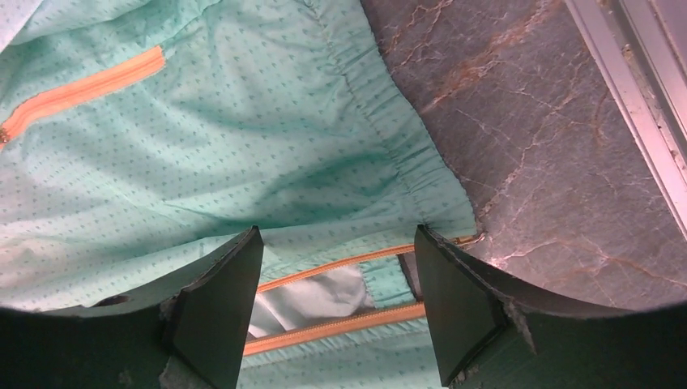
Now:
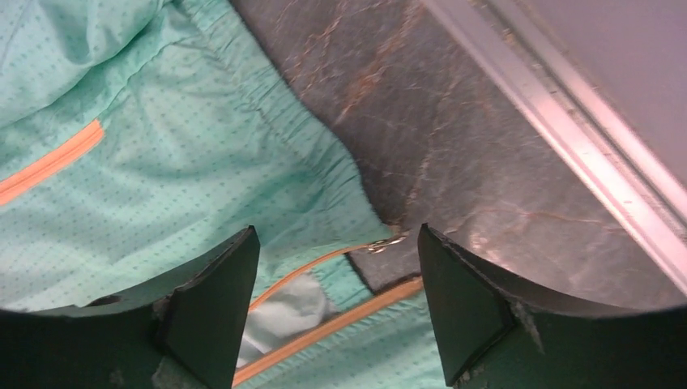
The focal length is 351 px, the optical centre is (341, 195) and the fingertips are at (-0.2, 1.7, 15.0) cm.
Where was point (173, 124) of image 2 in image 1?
[246, 70]
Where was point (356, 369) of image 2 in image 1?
[386, 373]
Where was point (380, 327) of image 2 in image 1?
[418, 335]
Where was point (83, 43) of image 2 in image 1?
out of view
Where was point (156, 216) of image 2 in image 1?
[207, 165]
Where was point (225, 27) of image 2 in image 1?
out of view
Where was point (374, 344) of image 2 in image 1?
[409, 351]
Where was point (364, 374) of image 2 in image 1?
[393, 381]
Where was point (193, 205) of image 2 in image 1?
[253, 163]
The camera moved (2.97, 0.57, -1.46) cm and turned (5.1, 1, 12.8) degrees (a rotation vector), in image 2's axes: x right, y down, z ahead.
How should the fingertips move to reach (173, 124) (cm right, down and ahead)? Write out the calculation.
Same point in image 1: (246, 70)
Lens distortion: small
Without the rotation = (246, 70) rotated by (-5.1, -1, -12.8) degrees = (220, 127)
Shift in x = 220 - 173 = 47 px
Pixels from centre = 220 - 341 = -121 px
Depth = (focal length * move right - pixels from centre * move ahead) / shift = (351 * 2.97 - (-121) * (-1.46)) / 47 = (1042.47 - 176.66) / 47 = 865.81 / 47 = 18.4 cm
Right of the camera = (x - centre x) * depth / focal length = (173 - 341) * 18.4 / 351 = -8.8 cm
Down from the camera = (y - centre y) * depth / focal length = (124 - 195) * 18.4 / 351 = -3.7 cm
From the fingertips = (right, down, depth) - fingertips = (-8.8, -3.7, 18.4) - (-0.2, 1.7, 15.0) = (-8.6, -5.4, 3.4) cm
Between the fingers? no
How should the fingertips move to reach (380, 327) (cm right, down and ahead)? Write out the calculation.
Same point in image 1: (418, 335)
Lens distortion: small
Without the rotation = (418, 335) rotated by (-5.1, -1, -12.8) degrees = (448, 351)
Shift in x = 448 - 380 = 68 px
Pixels from centre = 448 - 341 = 107 px
Depth = (focal length * move right - pixels from centre * move ahead) / shift = (351 * 2.97 - 107 * (-1.46)) / 68 = (1042.47 - (-156.22)) / 68 = 1198.69 / 68 = 17.6 cm
Right of the camera = (x - centre x) * depth / focal length = (380 - 341) * 17.6 / 351 = 2.0 cm
Down from the camera = (y - centre y) * depth / focal length = (327 - 195) * 17.6 / 351 = 6.6 cm
From the fingertips = (right, down, depth) - fingertips = (2.0, 6.6, 17.6) - (-0.2, 1.7, 15.0) = (2.2, 4.9, 2.6) cm
Between the fingers? no
